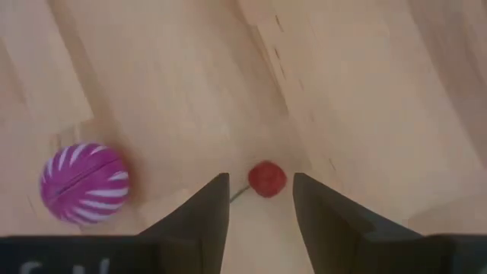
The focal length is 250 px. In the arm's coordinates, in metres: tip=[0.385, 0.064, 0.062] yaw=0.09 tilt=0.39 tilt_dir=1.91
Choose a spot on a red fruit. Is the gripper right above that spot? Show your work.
Red fruit: pixel (268, 179)
Where the gripper would land: (265, 167)
Offset right in the image ≈ 0.002 m
Offset up in the image ≈ -0.008 m
Image right, in the arm's axes = (cos(yaw), sin(yaw)) = (cos(0.09), sin(0.09)) = (0.996, 0.090)
Image up, in the arm's axes = (-sin(yaw), cos(yaw)) = (-0.090, 0.996)
Move = offset right × image right + offset up × image up = 0.002 × (0.996, 0.090) + (-0.008) × (-0.090, 0.996) = (0.003, -0.008) m
Goal = tip + move = (0.385, 0.064) + (0.003, -0.008) = (0.388, 0.056) m
Length of the move = √(0.003² + (-0.008)²) = 0.009 m
Lined up (within 0.02 m)? 0.009 < 0.02, so yes
